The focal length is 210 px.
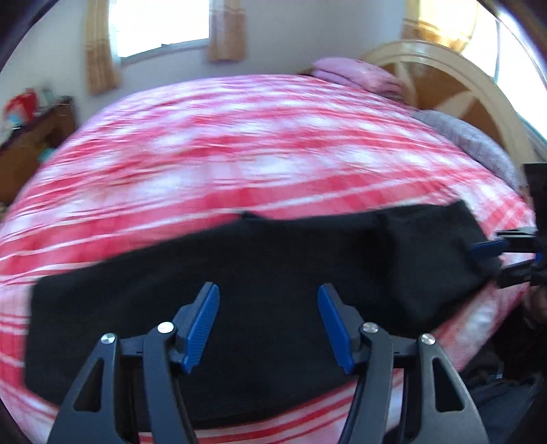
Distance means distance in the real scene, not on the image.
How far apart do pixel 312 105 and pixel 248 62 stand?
5.663 ft

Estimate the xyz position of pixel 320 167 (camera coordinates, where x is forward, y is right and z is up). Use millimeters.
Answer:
(296, 80, 98)

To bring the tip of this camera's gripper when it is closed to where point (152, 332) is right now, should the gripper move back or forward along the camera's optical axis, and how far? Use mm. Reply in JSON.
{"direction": "back", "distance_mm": 62}

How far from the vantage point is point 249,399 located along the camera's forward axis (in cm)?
11.0

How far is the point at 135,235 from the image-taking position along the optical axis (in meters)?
0.197

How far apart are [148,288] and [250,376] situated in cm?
10.3

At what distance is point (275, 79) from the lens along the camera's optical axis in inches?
37.11

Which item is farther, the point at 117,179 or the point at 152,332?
the point at 117,179

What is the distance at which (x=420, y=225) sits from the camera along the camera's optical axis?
211 millimetres

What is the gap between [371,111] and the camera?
0.590m

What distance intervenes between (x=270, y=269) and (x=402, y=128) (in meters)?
0.667

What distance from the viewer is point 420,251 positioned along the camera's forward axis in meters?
0.188

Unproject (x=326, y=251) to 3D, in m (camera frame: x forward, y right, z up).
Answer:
(0.181, 0.053, -0.017)

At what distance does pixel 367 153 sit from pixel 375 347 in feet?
1.227

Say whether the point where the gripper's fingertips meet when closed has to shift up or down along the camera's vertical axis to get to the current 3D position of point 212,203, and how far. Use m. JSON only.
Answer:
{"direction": "up", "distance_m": 0.069}

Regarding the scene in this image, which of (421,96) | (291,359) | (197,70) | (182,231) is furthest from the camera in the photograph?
(197,70)

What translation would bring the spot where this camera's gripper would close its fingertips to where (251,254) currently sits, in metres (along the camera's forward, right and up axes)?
(0.044, -0.012, 0.016)

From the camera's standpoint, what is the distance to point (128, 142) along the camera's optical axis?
361mm

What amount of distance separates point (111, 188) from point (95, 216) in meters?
0.061

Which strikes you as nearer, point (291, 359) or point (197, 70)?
point (291, 359)

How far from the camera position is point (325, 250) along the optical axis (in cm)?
18.2

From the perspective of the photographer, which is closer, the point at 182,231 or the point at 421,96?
the point at 182,231

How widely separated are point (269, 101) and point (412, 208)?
0.513m

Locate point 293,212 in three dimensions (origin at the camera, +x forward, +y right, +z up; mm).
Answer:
(232, 29, 23)

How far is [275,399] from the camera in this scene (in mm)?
111

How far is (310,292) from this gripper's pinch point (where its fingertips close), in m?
0.048

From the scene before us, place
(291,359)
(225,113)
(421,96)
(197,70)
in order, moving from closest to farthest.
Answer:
(291,359) < (225,113) < (421,96) < (197,70)
